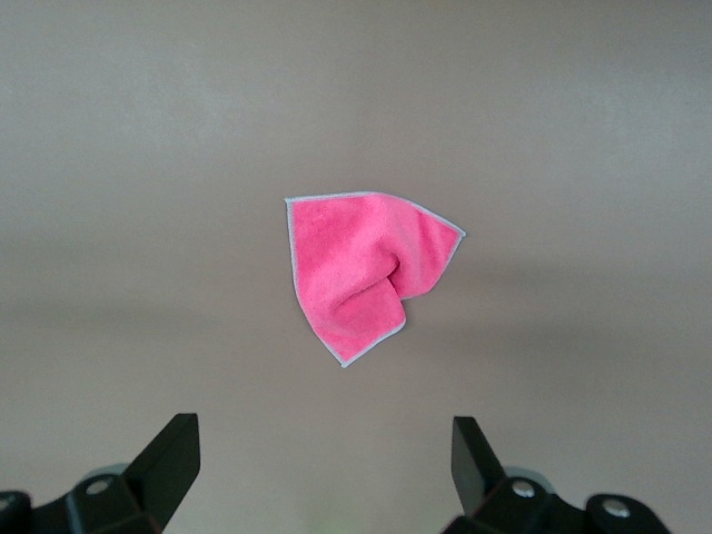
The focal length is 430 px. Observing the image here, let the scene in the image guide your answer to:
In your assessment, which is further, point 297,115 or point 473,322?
point 473,322

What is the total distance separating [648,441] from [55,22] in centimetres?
89.8

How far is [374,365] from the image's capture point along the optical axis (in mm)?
565

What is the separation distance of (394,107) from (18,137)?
0.449 meters

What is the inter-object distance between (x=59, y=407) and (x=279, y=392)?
0.306 metres

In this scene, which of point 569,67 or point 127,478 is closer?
point 127,478

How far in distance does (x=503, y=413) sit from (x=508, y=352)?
3.41 inches

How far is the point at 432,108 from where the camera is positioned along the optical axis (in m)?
0.498

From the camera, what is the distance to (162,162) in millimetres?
514

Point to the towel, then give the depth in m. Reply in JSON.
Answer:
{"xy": [345, 261], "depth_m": 0.528}

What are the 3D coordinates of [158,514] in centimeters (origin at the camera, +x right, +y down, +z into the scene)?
(-5.6, 6.8, 11.9)

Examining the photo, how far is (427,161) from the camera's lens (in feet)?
1.679

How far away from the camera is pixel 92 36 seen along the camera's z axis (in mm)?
485

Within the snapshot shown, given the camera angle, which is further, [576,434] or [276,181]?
[576,434]

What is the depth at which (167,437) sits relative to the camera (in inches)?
5.10

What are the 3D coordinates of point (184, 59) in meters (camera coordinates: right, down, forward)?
(-0.200, -0.240, 0.489)

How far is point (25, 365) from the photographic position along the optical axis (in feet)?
1.876

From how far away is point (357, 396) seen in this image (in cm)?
57.4
